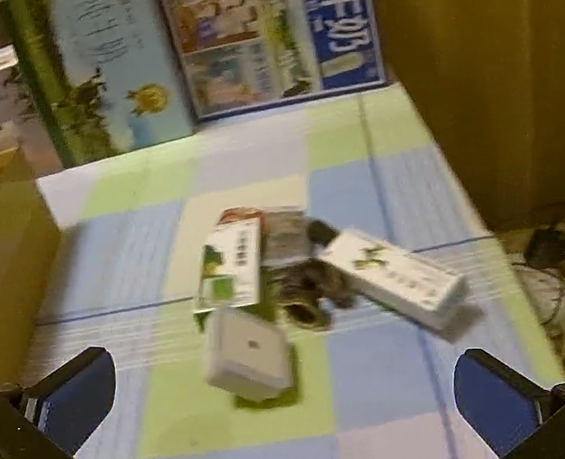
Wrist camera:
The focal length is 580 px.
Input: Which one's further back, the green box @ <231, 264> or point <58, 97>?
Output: point <58, 97>
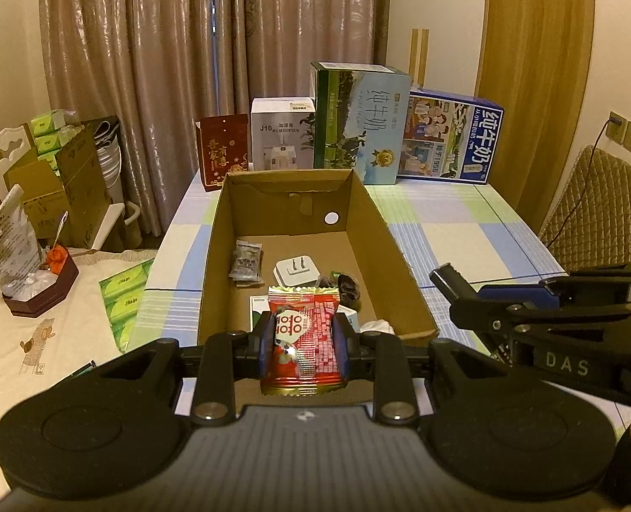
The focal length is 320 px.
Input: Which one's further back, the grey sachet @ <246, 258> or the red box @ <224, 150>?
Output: red box
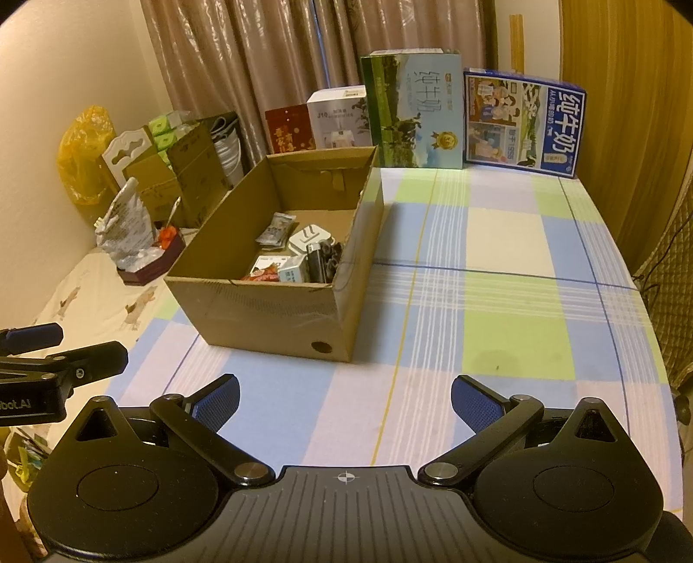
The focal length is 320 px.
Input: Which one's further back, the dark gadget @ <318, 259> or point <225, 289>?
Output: dark gadget @ <318, 259>
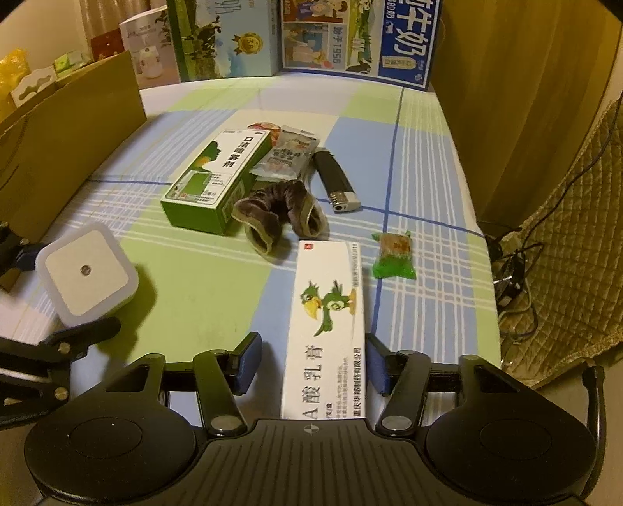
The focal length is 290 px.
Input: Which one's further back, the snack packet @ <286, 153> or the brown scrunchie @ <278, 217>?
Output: snack packet
